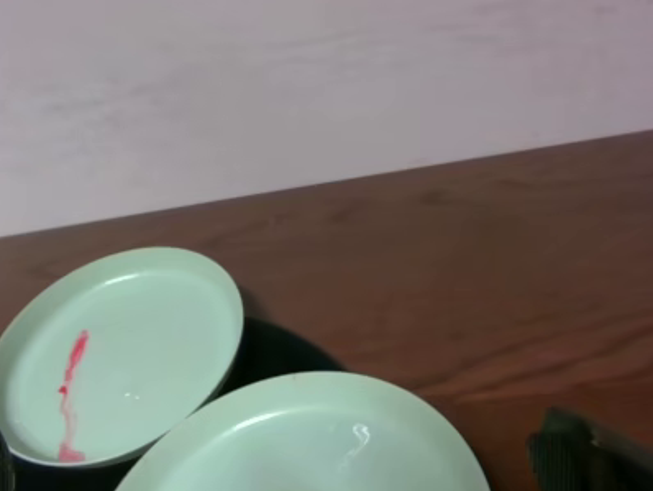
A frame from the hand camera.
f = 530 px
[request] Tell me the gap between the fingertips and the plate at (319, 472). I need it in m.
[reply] approx 0.193 metres
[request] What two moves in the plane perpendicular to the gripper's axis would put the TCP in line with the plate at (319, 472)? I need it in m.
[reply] 0.031 metres to the right; 0.137 metres down
